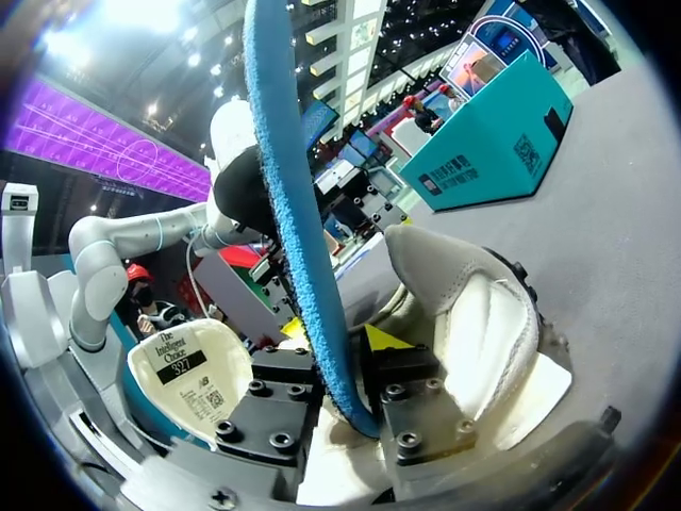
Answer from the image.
[request] Ranking the spot at pixel <518, 292> and the spot at pixel <169, 175> by distance from the camera, which comes out farther? Format: JSON
[reply] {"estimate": "spot at pixel <169, 175>"}
[request] The spot at pixel <197, 215> — depth? I need it in metres. Format: JSON
[reply] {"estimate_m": 0.570}
[request] Give the 3D distance separating the spot at pixel <325, 139> and the spot at pixel <465, 203>. I need it in metres. Format: JSON
[reply] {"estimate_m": 7.924}
[request] Estimate the true distance between the spot at pixel <518, 292> and the spot at pixel <169, 175>. I need it in metres. Format: JSON
[reply] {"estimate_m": 7.658}
